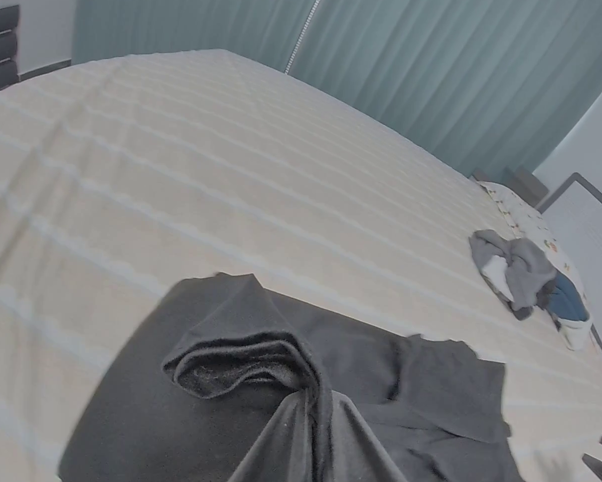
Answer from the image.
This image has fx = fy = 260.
Query: Estimate the camera's range to pixel (302,55). Answer in cm. Use a full sentence.
Result: The estimated depth of pixel (302,55) from the camera is 125.0 centimetres.
Query: What is the Euclidean distance between pixel (174,391) and pixel (502,316)? Answer in cm. Use a full sentence.
Result: The vector from pixel (174,391) to pixel (502,316) has a length of 55.2 centimetres.
Query: Okay, pixel (420,357) versus pixel (174,391): which one's closer to the camera? Use a full sentence.
Result: Out of pixel (420,357) and pixel (174,391), closest to the camera is pixel (174,391).
Query: i need the depth for pixel (502,316)
Answer in cm. Use a full sentence.
Result: The camera is separated from pixel (502,316) by 41.1 centimetres.
Query: Pixel (89,253) is how far from the camera? Answer in cm. Use a full sentence.
Result: The range from the camera to pixel (89,253) is 20.3 centimetres.
Query: Pixel (422,128) vs pixel (458,451): how much deeper into the scene is the first? Answer in cm. Use a full sentence.
Result: Subtracting the depth of pixel (458,451) from that of pixel (422,128) gives 120.2 centimetres.
